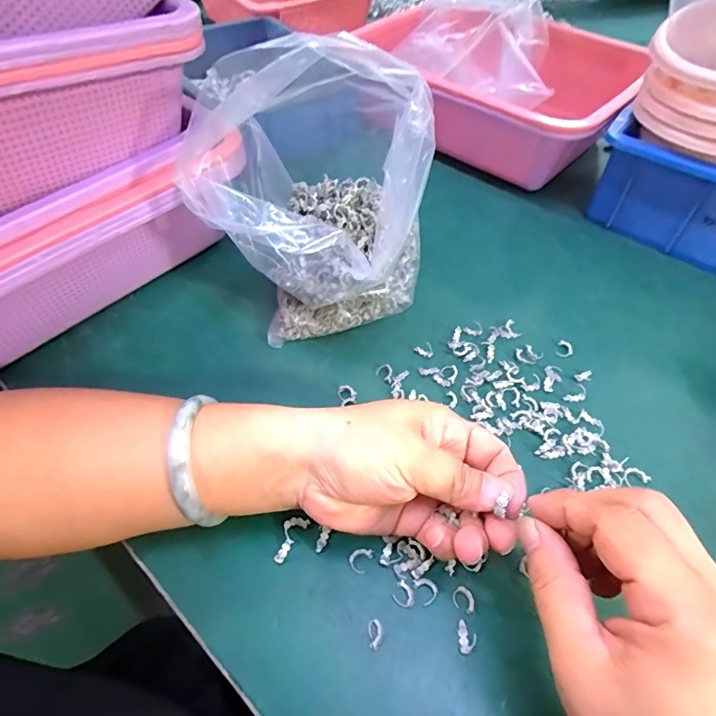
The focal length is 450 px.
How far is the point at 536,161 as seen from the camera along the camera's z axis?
431mm

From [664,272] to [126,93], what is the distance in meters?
0.440

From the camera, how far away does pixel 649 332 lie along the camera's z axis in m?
0.357

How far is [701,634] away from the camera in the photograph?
0.457 feet

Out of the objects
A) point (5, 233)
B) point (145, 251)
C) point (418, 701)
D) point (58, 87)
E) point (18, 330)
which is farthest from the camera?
point (145, 251)

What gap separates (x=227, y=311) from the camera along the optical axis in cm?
37.3

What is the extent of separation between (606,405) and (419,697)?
215 mm

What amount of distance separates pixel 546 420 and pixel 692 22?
350mm

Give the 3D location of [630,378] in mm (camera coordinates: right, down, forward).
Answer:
(198, 15, 330)

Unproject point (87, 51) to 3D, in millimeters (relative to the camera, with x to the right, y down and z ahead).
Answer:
(-143, -162, 240)

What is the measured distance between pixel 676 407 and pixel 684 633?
0.217 metres

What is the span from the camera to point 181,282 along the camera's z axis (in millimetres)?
395

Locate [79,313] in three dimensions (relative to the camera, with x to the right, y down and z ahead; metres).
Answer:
(-0.213, -0.034, 0.347)

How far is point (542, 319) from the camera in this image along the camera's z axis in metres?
0.371

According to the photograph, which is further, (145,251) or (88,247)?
(145,251)

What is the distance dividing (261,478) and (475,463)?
0.354 ft

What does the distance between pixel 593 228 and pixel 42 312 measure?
47.3 centimetres

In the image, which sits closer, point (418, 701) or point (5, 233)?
point (418, 701)

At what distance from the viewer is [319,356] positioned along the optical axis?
1.122 feet

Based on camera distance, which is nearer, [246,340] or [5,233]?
[5,233]

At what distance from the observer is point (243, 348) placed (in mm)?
349

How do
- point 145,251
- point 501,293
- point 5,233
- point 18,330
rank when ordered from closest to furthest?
point 5,233 < point 18,330 < point 145,251 < point 501,293

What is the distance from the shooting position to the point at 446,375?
12.95 inches
